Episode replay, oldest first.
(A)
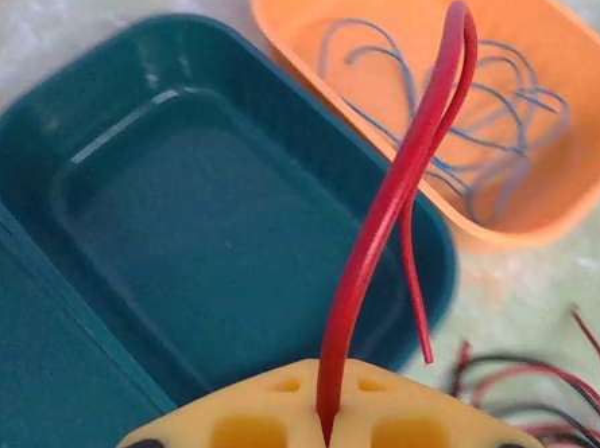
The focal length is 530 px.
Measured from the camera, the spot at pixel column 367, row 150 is 28.8 centimetres away.
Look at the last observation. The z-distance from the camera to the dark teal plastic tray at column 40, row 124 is 30.2 centimetres.
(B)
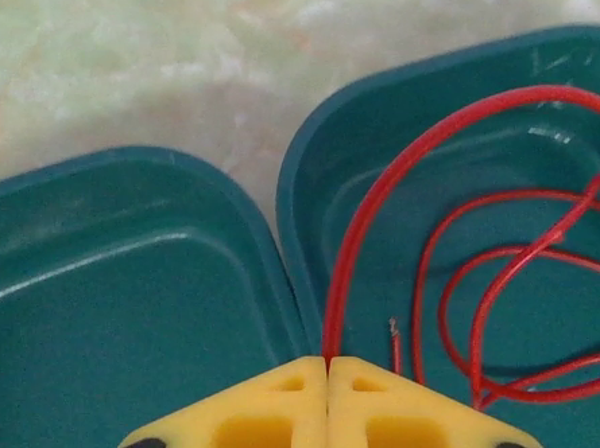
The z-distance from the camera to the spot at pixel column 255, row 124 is 25.2 centimetres.
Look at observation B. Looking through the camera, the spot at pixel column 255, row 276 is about 22.9 centimetres away.
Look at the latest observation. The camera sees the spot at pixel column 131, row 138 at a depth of 25.4 centimetres.
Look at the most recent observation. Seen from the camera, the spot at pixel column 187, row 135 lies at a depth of 25.3 centimetres.
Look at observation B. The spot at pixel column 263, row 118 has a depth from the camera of 25.3 centimetres.
